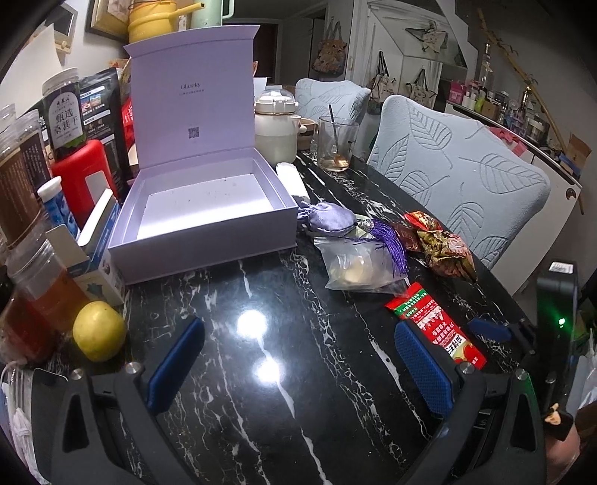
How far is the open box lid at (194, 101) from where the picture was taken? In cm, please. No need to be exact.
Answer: about 30cm
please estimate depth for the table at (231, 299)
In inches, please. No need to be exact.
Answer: about 9in
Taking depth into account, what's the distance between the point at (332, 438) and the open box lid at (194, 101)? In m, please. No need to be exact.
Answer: about 0.47m
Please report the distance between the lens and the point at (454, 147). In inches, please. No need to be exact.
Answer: about 15in
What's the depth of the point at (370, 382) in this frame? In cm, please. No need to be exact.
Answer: about 17cm
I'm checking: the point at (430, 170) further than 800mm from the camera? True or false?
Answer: false
